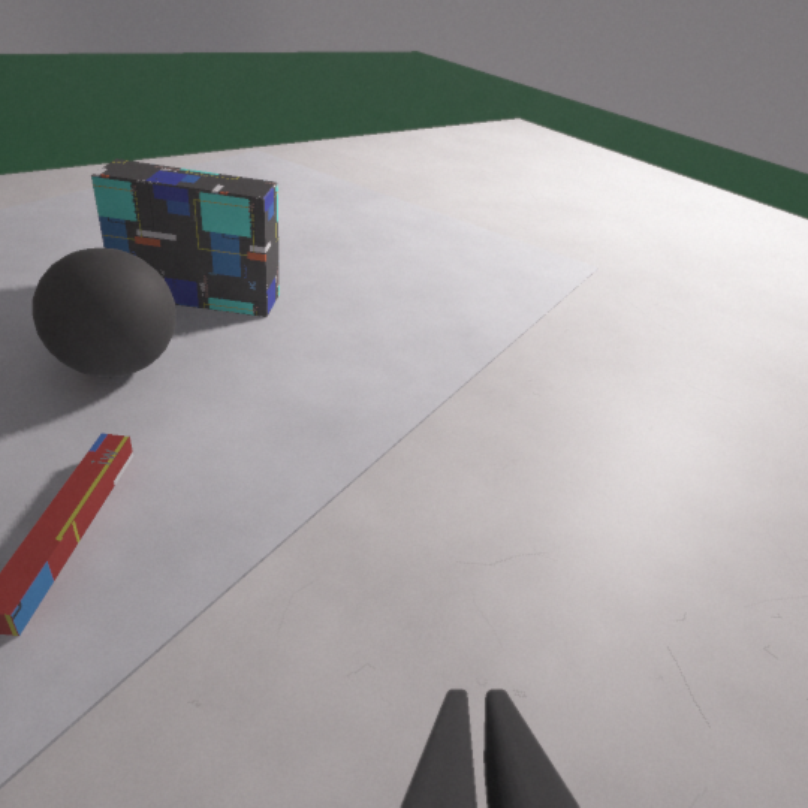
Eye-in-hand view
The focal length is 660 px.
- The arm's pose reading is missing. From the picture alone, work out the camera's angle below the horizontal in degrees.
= 36
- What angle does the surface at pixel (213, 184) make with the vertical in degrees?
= 88
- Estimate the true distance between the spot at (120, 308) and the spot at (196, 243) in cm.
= 8.4
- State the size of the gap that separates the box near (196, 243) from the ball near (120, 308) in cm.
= 3.6
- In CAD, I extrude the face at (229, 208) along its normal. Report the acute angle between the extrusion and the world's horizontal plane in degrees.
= 0
